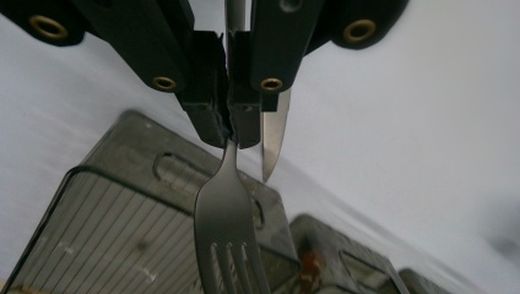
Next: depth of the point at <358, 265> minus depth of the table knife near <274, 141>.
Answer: Close to 1.9 inches.
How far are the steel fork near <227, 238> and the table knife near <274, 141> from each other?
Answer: The distance is about 5.0 inches.
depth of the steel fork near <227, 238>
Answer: Close to 3.7 inches.
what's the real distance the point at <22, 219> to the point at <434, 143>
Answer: Just about 14.5 inches.
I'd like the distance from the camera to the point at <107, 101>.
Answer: The point at <107, 101> sits about 7.2 inches away.
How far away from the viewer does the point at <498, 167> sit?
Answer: That's 10.4 inches.
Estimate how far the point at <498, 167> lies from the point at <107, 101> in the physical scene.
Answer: About 14.0 inches.
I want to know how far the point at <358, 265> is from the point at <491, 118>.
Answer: Roughly 7.1 inches in a straight line.
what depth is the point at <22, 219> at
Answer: It's about 9.0 inches away.
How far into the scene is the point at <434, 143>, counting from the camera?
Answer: The depth is 9.4 inches.
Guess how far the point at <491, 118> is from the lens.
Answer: 9.2 inches or so.
